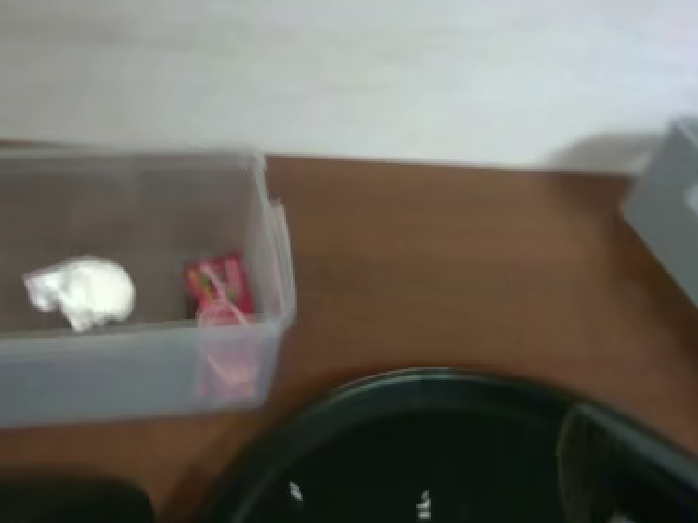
(1) Should the end effector go left or right so it's aligned with the white tissue?
Solution: Left
